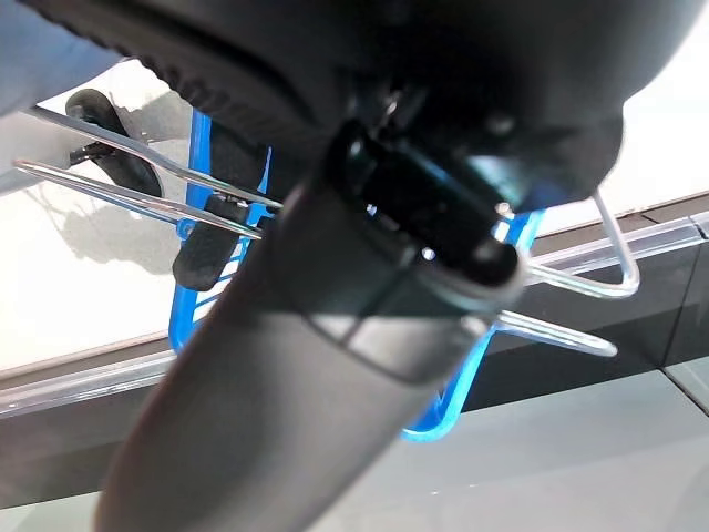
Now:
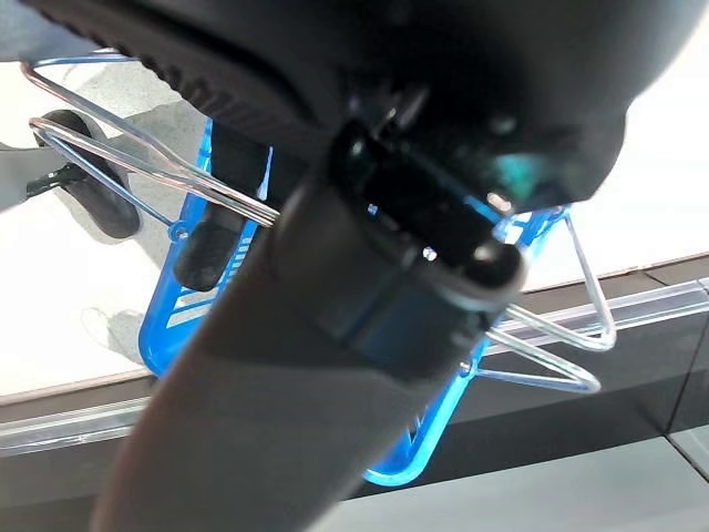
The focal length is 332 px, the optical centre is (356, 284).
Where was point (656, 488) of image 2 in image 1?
[652, 417]
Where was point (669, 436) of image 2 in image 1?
[665, 368]
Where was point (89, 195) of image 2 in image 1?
[116, 168]
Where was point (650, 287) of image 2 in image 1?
[644, 226]
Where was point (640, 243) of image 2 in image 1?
[636, 185]
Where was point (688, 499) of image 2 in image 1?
[683, 426]
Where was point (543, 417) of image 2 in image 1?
[541, 353]
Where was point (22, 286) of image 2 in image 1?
[62, 256]
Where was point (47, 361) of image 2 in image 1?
[89, 325]
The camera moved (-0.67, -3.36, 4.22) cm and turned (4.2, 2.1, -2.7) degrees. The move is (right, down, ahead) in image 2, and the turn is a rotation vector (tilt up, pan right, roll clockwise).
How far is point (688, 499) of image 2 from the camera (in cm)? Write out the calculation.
Match in image 1: (683, 426)
Lens distortion: too large to triangulate
Depth by eye: about 49.9 cm
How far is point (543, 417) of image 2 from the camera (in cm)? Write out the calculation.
Match in image 1: (541, 353)
Lens distortion: small
Corrected for the turn = (541, 353) rotated by (-4.2, -2.1, 2.7) degrees = (525, 386)
Disparity in y = 386 - 417 = -31 px
Pixels from centre = 386 - 284 = 102 px
Depth = (focal length * move down - pixels from centre * move ahead) / disparity = (332 * (-3.36) - 102 * 4.22) / (-31) = (-1115.52 - 430.44) / (-31) = -1545.96 / (-31) = 49.9 cm
